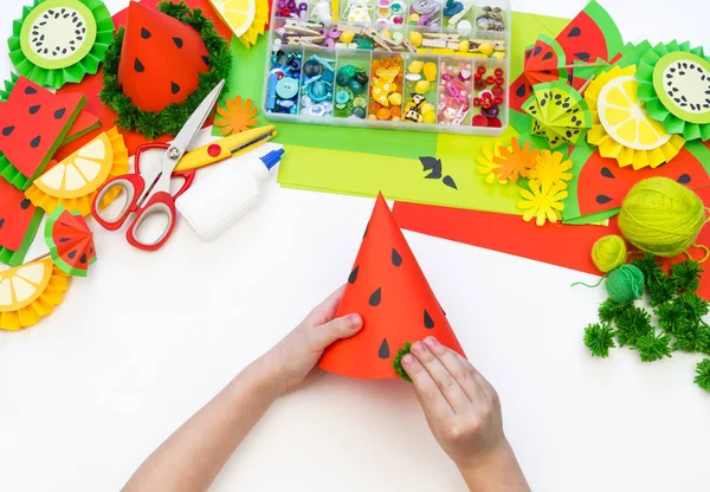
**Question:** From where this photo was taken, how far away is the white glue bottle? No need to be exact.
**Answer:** 1.02 metres.

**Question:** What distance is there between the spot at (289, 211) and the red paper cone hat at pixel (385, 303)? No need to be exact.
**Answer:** 0.21 metres.

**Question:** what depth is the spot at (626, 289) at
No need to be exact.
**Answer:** 1.00 metres.

